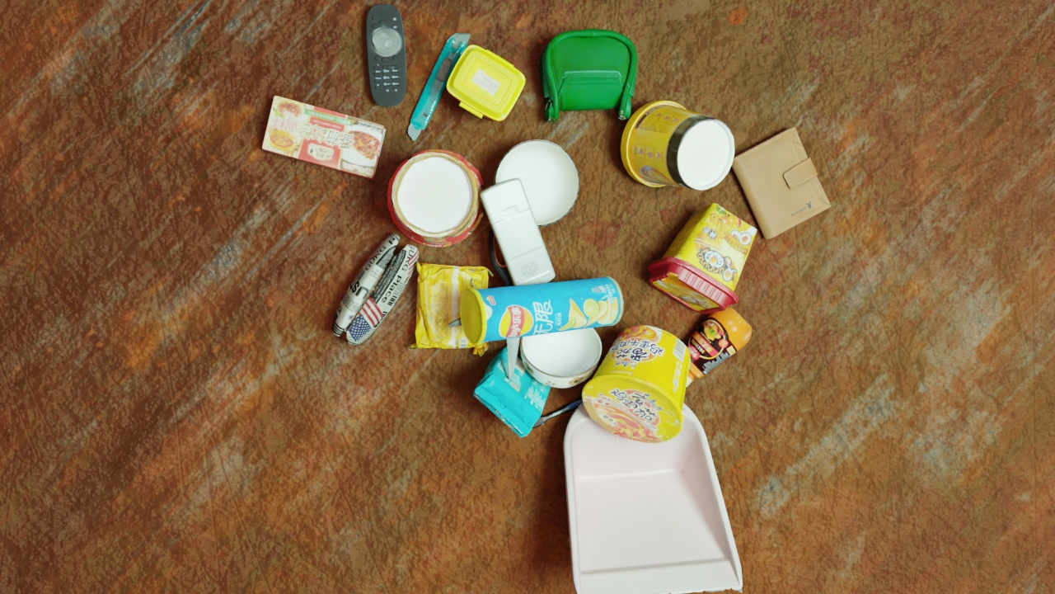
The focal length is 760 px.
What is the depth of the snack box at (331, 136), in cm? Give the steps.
Endpoints: (267, 122), (380, 153)
Physical size: about 16.1 cm
Size in pixels = sqrt((380 - 267)^2 + (153 - 122)^2) = 117 px
Depth = focal length * physical size / size in pixels = 760 * 16.1 / 117 = 104.6 cm
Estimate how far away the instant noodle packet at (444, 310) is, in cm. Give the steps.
Endpoints: (450, 265), (450, 349)
Physical size: about 11.7 cm
Size in pixels = 349 - 265 = 84 px
Depth = focal length * physical size / size in pixels = 760 * 11.7 / 84 = 105.9 cm
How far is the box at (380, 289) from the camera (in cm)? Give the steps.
Endpoints: (415, 245), (347, 341)
Physical size: about 16.3 cm
Size in pixels = sqrt((415 - 347)^2 + (341 - 245)^2) = 118 px
Depth = focal length * physical size / size in pixels = 760 * 16.3 / 118 = 105.0 cm
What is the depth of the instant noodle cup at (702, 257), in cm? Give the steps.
Endpoints: (735, 215), (680, 303)
Physical size: about 14.5 cm
Size in pixels = sqrt((735 - 680)^2 + (303 - 215)^2) = 104 px
Depth = focal length * physical size / size in pixels = 760 * 14.5 / 104 = 106.0 cm
